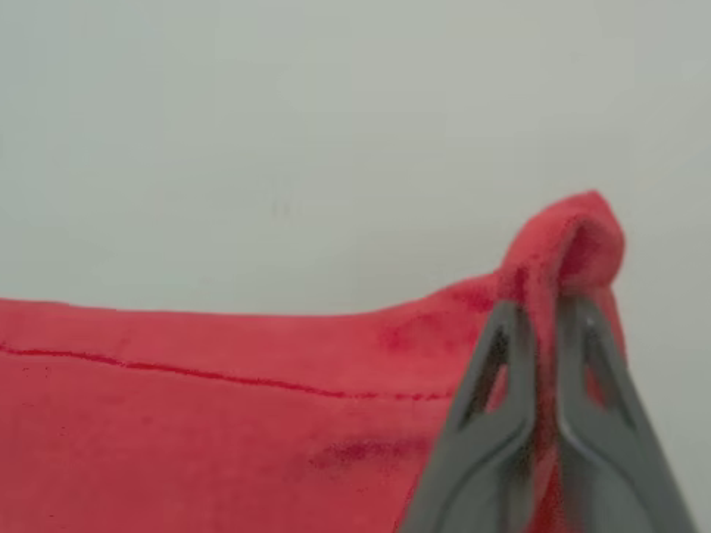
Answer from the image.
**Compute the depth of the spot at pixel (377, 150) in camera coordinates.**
25.7 in

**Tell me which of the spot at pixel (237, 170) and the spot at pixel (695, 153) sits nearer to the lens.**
The spot at pixel (695, 153)

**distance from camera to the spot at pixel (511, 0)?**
21.6 in

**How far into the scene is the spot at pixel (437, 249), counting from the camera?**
25.9 in

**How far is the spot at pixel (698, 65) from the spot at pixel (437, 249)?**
10.8 in

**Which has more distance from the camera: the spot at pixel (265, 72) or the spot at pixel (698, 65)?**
The spot at pixel (265, 72)

